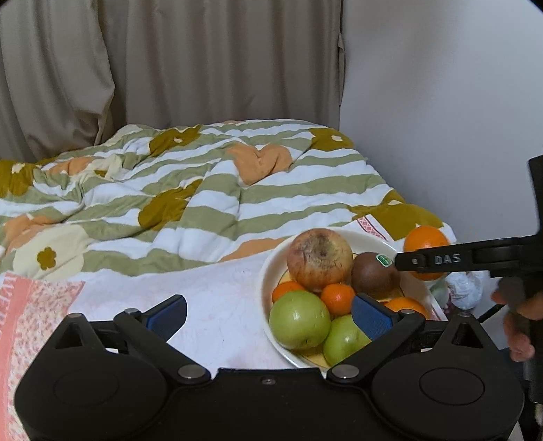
How far from the camera would you say the kiwi at pixel 371,280 is?
A) 5.9 centimetres
B) 16.4 centimetres
C) 9.9 centimetres
D) 27.4 centimetres
D
Is the wall at pixel 443,99 farther from the camera than the cream plate at pixel 269,274?
A) Yes
B) No
A
Which one is more distant from the lens: the striped flowered quilt at pixel 198,190 or the big russet apple at pixel 319,260?
A) the striped flowered quilt
B) the big russet apple
A
